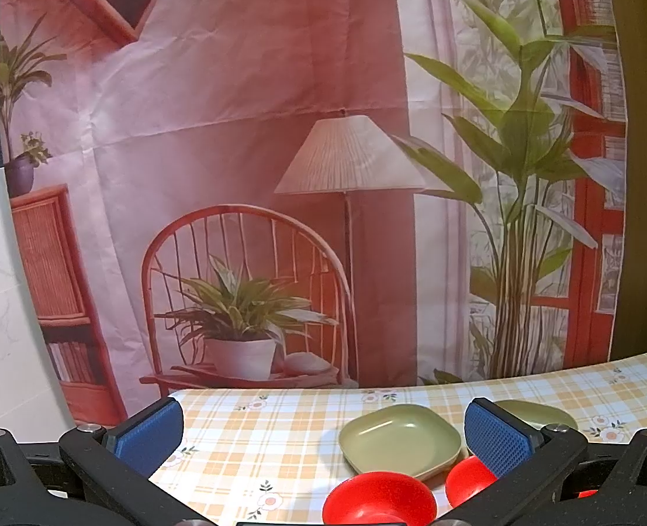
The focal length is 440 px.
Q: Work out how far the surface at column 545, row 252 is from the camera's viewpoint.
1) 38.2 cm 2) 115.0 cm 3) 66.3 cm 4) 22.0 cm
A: 3) 66.3 cm
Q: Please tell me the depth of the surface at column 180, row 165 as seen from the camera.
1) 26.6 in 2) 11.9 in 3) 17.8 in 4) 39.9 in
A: 1) 26.6 in
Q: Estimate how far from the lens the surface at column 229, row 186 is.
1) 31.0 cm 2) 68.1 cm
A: 2) 68.1 cm
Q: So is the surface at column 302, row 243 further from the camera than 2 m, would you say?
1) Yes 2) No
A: 2) No
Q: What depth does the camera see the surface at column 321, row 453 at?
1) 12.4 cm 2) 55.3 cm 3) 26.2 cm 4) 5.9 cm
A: 2) 55.3 cm
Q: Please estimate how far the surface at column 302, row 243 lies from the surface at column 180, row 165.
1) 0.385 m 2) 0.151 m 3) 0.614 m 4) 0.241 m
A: 4) 0.241 m
